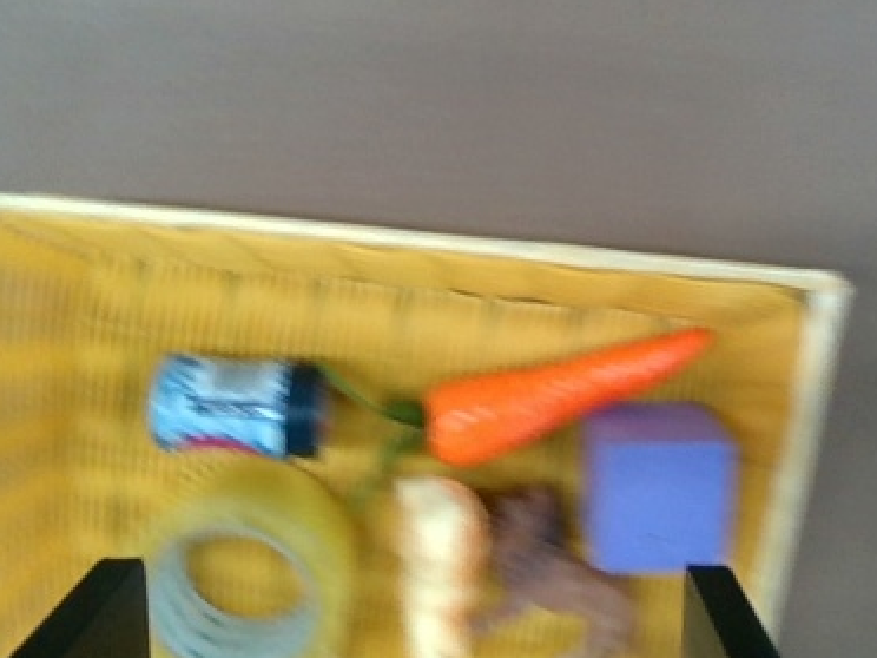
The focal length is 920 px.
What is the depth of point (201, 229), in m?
0.399
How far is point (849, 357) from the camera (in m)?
0.471
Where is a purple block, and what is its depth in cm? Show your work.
Pixel: (658, 461)
Opposite edges: (660, 404), (660, 571)
Size in pixels = 571 - 404 = 167 px
Actual size: about 7.9 cm
Depth = focal length * actual size / size in pixels = 920 * 7.9 / 167 = 43.5 cm
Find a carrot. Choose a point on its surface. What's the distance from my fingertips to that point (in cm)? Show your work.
Where the fingertips would meet: at (424, 586), depth: about 16.4 cm
Carrot: at (482, 416), depth: about 43.8 cm
Forward = object depth - fingertip depth = 43.8 - 16.4 = 27.4 cm
Right of the fingertips: about 1.0 cm
Down from the fingertips: about 1.8 cm
Total distance = sqrt(forward^2 + right^2 + down^2) = sqrt(27.4^2 + 1.0^2 + 1.8^2) = 27.5 cm
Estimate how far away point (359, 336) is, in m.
0.465
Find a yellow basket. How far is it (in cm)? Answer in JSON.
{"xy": [67, 291], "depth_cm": 45.1}
